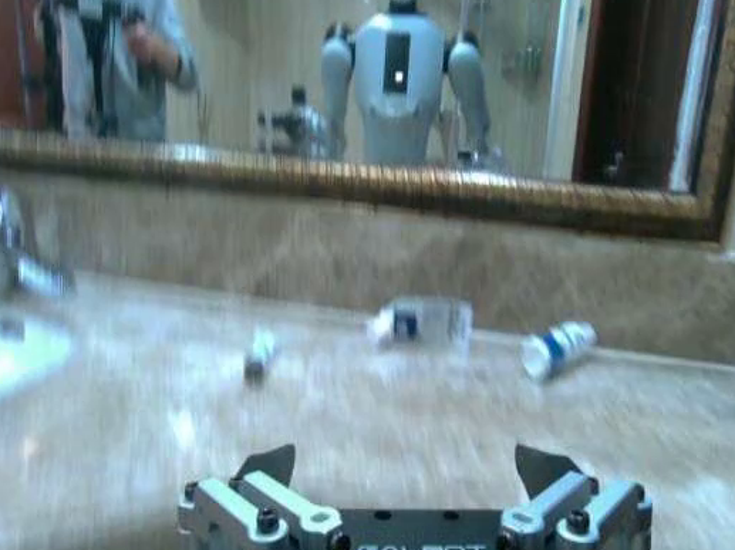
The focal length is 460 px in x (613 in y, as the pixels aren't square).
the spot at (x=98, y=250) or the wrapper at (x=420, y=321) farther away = the spot at (x=98, y=250)
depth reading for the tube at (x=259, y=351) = 22.4 inches
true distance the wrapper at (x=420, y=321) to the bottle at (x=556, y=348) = 7.2 inches
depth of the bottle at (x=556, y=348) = 22.7 inches
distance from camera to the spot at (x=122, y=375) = 20.8 inches
